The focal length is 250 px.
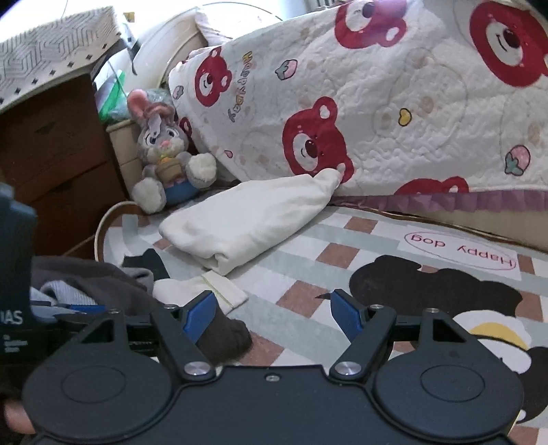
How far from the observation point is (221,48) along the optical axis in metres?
0.723

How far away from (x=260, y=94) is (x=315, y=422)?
0.793 metres

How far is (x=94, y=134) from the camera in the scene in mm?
544

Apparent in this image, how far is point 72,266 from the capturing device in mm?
372

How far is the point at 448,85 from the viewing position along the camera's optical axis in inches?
14.20

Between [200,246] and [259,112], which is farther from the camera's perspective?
[259,112]

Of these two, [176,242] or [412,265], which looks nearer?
[412,265]

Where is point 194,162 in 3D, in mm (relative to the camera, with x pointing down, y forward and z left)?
(-256, 807, 260)

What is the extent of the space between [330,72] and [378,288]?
20.23 inches

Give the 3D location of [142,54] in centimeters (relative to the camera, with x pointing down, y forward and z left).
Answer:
(-96.7, 94.7, 67.7)

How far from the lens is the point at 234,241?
0.486m

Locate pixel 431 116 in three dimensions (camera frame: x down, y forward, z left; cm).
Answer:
(-26.2, 42.2, -34.7)

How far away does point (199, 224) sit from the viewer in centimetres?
54.9

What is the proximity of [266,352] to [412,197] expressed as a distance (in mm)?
480

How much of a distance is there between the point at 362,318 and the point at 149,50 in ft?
4.946

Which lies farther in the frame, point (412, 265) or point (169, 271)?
point (169, 271)

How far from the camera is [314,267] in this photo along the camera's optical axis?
480mm

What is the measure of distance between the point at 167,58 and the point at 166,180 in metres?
0.836

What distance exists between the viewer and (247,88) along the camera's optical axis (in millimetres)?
698

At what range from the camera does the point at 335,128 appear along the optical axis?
58.6 centimetres

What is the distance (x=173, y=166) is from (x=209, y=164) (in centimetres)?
12.6

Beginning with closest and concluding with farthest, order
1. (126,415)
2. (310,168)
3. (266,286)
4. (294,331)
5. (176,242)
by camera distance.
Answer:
(126,415), (294,331), (266,286), (176,242), (310,168)

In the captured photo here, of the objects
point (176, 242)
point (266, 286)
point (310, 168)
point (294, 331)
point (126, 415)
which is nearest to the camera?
point (126, 415)
